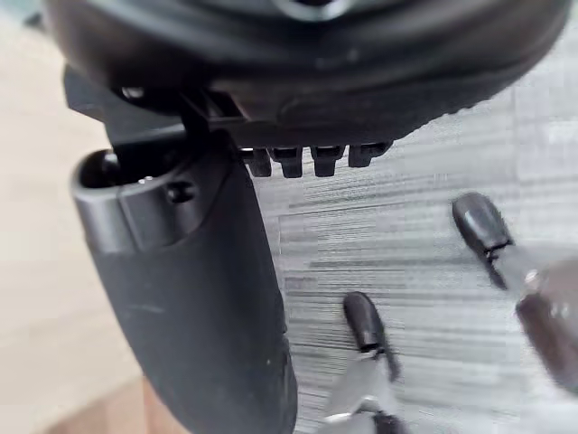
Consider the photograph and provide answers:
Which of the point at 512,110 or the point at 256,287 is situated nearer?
the point at 256,287

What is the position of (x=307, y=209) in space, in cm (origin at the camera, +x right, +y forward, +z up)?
(3.1, 67.2, 2.9)

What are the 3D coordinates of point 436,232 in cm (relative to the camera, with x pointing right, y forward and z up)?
(28.9, 55.7, -2.4)

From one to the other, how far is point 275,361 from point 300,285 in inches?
24.48

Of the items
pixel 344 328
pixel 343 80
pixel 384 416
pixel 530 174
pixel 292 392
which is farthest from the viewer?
pixel 344 328

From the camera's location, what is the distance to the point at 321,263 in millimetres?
656

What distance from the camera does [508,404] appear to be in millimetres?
509

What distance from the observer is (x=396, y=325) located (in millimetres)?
588

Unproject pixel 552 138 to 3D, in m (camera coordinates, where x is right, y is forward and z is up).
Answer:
(0.462, 0.484, 0.148)

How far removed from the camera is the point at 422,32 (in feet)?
0.132

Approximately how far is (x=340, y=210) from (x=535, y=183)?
14.23 inches

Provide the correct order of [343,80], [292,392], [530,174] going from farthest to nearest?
[530,174] → [292,392] → [343,80]

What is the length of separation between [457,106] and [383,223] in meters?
0.563

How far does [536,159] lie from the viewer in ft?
1.618

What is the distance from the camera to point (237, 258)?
5.5cm

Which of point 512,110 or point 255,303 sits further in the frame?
point 512,110

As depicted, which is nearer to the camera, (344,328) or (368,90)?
(368,90)

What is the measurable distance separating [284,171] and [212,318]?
0.084 m

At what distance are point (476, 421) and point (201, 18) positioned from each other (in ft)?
2.449

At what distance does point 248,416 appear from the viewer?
0.067 m

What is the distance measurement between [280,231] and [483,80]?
0.659 meters

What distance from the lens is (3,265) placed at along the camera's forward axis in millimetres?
328

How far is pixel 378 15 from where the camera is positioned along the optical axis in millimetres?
38
